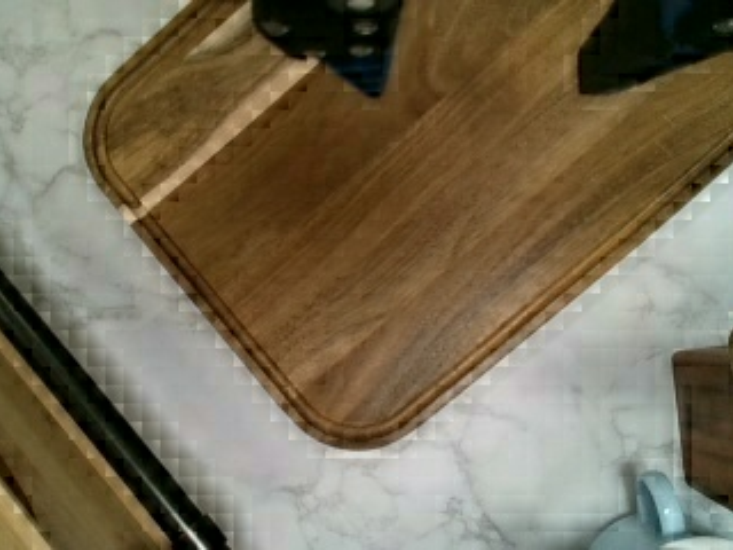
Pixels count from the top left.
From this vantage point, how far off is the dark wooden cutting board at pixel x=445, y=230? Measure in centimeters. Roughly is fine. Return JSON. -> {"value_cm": 45}
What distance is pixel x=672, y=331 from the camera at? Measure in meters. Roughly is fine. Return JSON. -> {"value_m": 0.45}
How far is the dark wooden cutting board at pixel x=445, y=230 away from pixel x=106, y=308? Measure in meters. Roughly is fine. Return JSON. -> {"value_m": 0.23}
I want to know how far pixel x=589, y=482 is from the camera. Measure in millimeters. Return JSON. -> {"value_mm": 453}
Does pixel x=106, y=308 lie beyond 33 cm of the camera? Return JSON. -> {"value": true}
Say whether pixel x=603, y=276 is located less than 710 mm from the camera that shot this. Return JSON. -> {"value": true}
